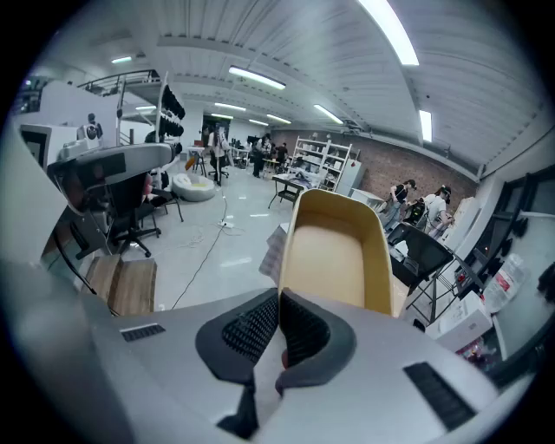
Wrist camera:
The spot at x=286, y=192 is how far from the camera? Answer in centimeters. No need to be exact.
313 centimeters
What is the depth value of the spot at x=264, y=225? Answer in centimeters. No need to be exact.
244 centimeters
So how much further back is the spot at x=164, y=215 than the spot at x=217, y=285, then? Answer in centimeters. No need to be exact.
69 centimeters
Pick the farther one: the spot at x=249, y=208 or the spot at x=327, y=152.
the spot at x=327, y=152
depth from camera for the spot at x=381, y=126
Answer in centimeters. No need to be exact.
329 centimeters
